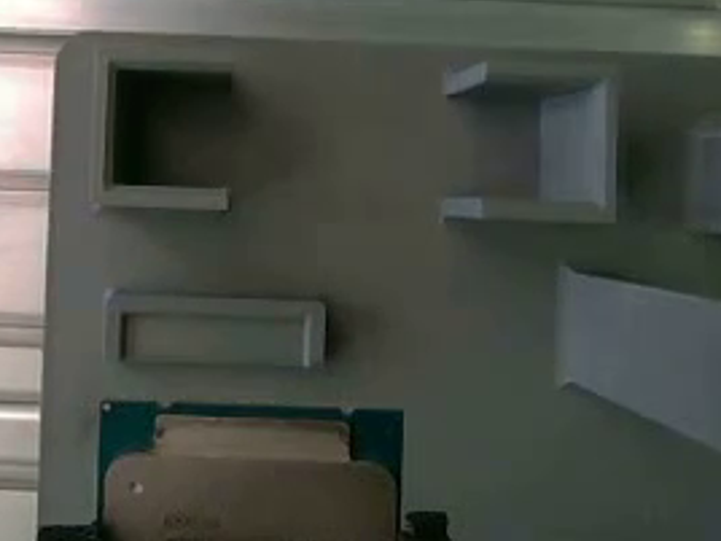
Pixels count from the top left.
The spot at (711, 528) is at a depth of 32 cm.
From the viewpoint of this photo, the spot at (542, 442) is 31 cm away.
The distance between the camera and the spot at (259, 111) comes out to 29 cm.
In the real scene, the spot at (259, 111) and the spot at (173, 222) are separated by 4 cm, point to point.
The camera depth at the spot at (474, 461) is 31 cm.
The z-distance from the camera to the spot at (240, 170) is 29 cm.
